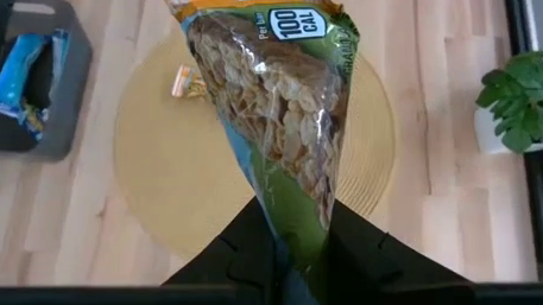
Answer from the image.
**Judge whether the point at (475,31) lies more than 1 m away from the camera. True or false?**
False

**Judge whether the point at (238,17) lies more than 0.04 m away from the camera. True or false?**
True

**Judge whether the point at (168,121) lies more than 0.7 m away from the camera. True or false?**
False

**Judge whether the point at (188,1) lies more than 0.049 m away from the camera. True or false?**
True

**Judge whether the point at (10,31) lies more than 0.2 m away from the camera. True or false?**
True

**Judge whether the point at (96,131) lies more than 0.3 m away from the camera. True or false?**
True

